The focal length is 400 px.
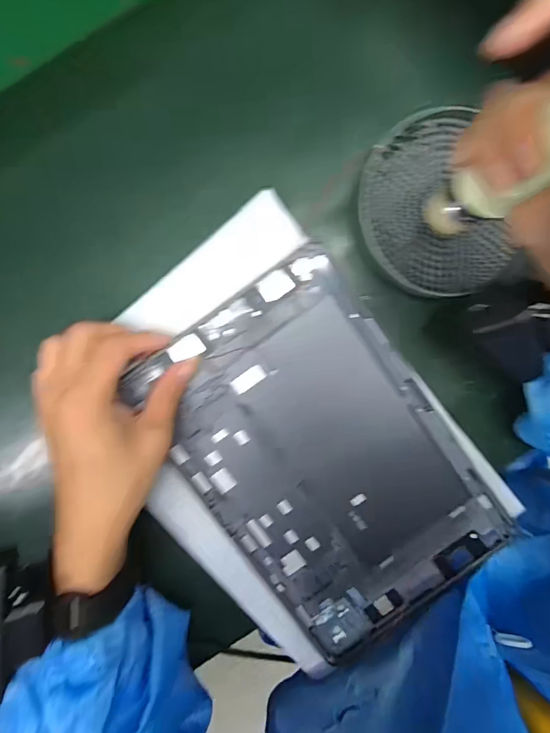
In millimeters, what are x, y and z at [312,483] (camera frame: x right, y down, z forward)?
(26, 83, 283)

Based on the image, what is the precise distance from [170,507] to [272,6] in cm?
34.1

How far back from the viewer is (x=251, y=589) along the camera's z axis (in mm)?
287

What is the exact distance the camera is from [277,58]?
0.277 metres

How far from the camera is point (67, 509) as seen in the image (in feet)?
0.736

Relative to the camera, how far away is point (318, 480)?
0.928 feet

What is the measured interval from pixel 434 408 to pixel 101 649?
250 mm

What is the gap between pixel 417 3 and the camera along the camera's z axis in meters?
0.258

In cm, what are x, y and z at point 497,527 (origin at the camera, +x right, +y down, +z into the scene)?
(16.0, 11.6, 29.0)

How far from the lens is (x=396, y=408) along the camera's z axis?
10.91 inches

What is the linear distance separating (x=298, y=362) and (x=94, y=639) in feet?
0.657

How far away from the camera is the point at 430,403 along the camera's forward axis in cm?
27.8

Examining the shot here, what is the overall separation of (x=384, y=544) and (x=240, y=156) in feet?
0.991

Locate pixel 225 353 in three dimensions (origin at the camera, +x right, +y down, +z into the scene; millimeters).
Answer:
(-33, -9, 268)

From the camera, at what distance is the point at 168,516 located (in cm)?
27.6

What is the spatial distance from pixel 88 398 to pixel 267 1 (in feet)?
0.909

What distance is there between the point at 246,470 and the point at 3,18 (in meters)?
0.359

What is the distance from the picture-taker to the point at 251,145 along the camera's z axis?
0.295 metres
